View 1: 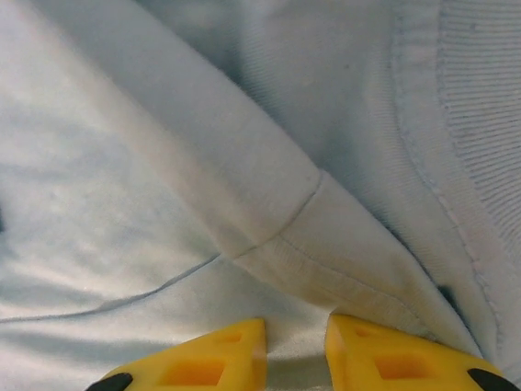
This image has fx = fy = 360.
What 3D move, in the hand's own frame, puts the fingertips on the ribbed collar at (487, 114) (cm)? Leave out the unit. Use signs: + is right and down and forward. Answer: (3.7, -5.7, 0.1)
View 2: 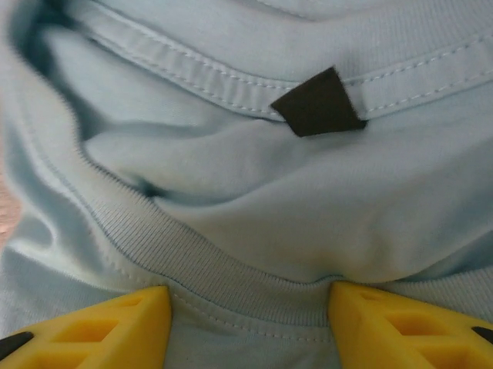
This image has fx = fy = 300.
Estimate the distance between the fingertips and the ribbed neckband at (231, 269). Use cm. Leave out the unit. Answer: 1.1
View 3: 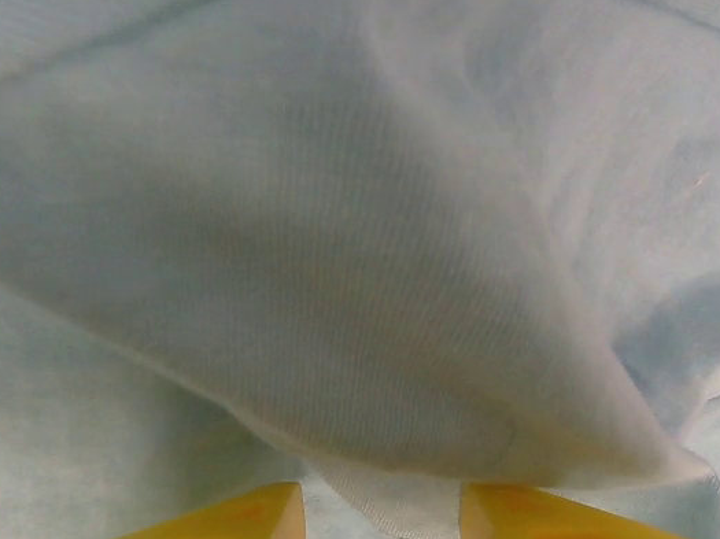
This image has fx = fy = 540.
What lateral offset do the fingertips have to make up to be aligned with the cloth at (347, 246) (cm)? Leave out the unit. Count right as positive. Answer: -0.5
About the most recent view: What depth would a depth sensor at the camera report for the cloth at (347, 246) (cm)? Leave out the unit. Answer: 7.9
